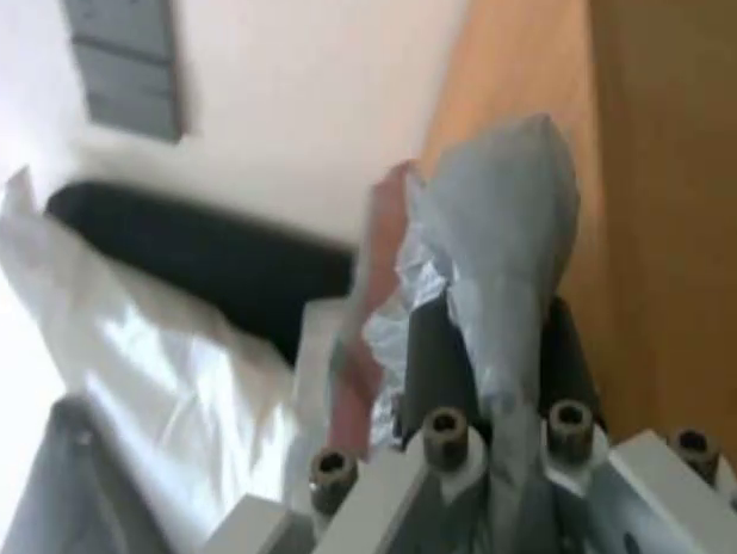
pixel column 675, row 204/pixel column 158, row 502 farther from lens: pixel column 158, row 502
pixel column 359, row 97 camera distance: 21 in
real distance pixel column 158, row 502 to pixel column 675, row 204: 24 in
lens-to-pixel column 344, row 241 distance: 28 in
est. distance pixel column 359, row 97 to pixel column 688, row 38: 14 in
